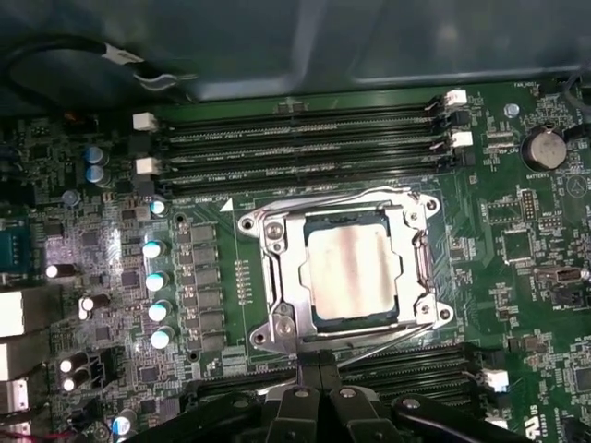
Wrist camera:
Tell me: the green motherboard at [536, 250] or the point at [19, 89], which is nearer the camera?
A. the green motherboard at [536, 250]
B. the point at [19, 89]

B

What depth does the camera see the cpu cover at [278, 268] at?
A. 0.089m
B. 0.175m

B

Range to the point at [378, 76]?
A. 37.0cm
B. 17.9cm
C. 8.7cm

B

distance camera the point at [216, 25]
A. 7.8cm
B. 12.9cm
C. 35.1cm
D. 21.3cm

B

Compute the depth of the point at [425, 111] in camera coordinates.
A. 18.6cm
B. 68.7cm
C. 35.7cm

A

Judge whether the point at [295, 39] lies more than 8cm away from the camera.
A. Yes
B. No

A

